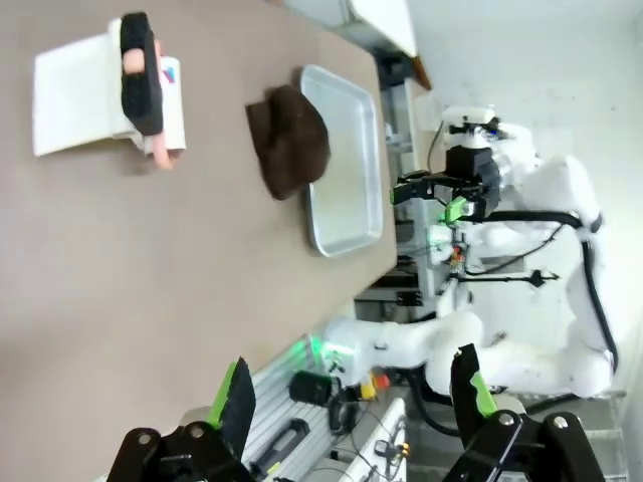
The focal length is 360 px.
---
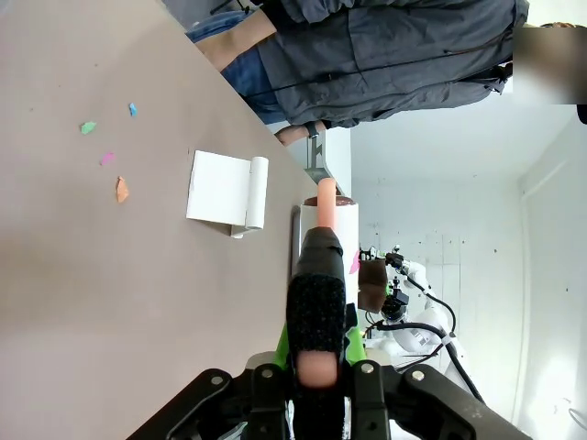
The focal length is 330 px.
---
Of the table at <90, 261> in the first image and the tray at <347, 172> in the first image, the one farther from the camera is the tray.
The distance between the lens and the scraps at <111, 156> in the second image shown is 32cm.
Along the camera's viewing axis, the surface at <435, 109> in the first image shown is 178cm out.
